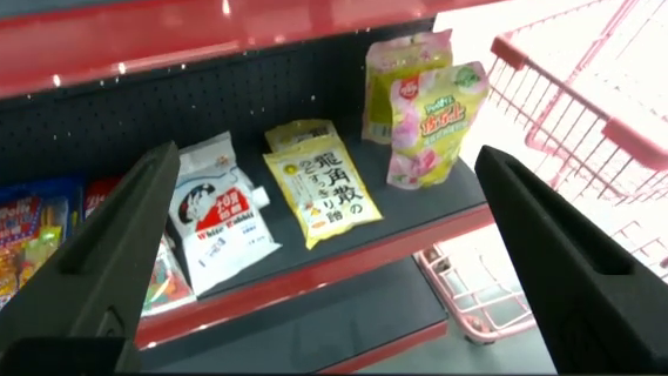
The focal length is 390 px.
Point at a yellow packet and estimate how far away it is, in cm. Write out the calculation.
Location: (314, 169)
Edges: (288, 203), (356, 171)
Size in the image = √((356 - 288)² + (203 - 171)²) = 75 px
True size ≈ 12.8 cm
Depth = focal length × true size / size in the image = 390 × 12.8 / 75 = 66.6 cm
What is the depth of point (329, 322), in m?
0.886
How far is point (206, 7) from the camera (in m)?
0.239
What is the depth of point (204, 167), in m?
0.617
